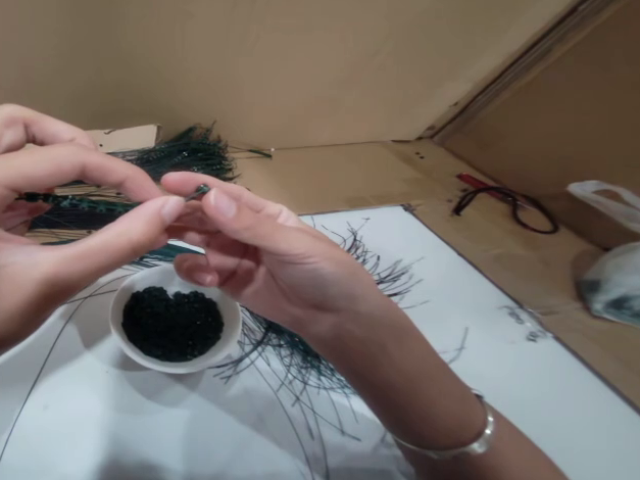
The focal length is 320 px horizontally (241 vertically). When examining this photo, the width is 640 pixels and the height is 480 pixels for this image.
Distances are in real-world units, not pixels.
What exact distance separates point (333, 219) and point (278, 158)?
156 millimetres

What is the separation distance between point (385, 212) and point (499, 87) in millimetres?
314

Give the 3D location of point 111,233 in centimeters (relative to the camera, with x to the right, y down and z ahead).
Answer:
(-6.0, 0.0, 8.8)

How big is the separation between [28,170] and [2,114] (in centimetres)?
3.8

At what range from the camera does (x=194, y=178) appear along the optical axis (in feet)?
0.404

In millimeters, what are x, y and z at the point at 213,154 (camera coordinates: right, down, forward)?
(-131, -154, 434)

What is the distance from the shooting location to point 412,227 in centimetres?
55.4

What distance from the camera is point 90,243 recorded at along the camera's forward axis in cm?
8.3

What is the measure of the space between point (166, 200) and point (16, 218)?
0.191 ft

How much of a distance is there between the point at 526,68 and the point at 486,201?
0.251m

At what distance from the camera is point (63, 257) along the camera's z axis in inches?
3.02

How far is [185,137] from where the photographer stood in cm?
42.0

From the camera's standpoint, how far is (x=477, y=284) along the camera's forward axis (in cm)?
52.6

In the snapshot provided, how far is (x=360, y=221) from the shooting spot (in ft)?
1.734

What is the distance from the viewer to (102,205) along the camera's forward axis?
96mm

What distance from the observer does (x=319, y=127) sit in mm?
558

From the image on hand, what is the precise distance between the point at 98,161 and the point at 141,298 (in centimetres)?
26.4

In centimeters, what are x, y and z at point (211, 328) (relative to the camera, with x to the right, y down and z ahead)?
(-9.6, 11.4, 32.0)
